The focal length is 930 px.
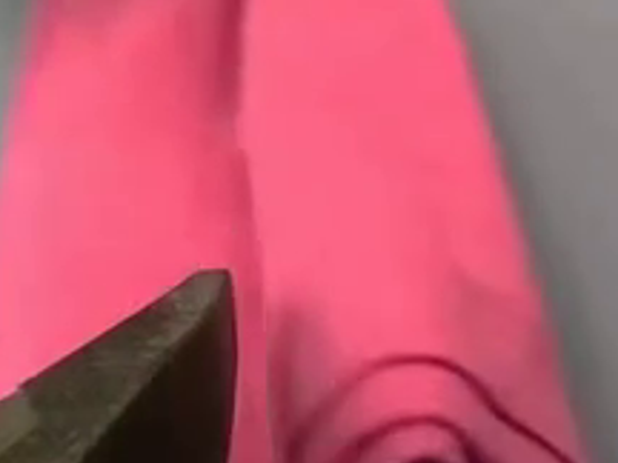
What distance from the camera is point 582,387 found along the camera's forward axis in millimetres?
144

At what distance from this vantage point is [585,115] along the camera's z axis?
0.586 ft

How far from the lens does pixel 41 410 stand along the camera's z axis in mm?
74

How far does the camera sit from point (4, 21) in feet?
0.908

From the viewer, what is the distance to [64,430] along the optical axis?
7.0cm

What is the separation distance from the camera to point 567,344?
150 mm

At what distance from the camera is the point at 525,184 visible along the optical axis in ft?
0.568

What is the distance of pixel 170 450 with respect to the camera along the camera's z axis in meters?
0.083

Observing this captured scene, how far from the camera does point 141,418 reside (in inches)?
3.00
